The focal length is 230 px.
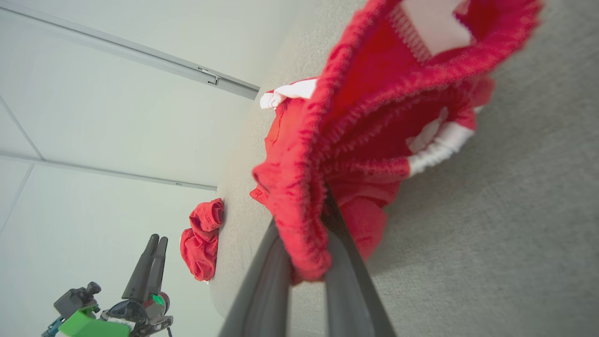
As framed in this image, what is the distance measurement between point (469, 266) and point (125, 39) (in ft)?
2.926

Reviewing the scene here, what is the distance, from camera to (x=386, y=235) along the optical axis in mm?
151

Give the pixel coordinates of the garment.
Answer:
[355,122]

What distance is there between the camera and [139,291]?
268mm

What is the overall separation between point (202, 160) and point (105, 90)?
1.778 ft

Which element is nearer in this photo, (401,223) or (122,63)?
(401,223)

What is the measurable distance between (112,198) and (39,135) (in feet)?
1.339

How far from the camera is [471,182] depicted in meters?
0.110

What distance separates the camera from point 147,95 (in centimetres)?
81.8

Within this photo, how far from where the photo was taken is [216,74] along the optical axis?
2.599 ft

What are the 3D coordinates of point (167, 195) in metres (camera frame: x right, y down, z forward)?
(-0.760, 0.160, 1.327)

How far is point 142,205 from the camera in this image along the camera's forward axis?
1.234m

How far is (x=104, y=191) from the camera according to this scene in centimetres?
115.1

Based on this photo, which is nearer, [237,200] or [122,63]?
[237,200]

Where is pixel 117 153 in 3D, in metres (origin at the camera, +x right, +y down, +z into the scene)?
(-0.869, -0.069, 1.087)

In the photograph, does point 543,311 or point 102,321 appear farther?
point 102,321

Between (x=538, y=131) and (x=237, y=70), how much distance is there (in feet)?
2.736

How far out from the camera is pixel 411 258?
0.138m
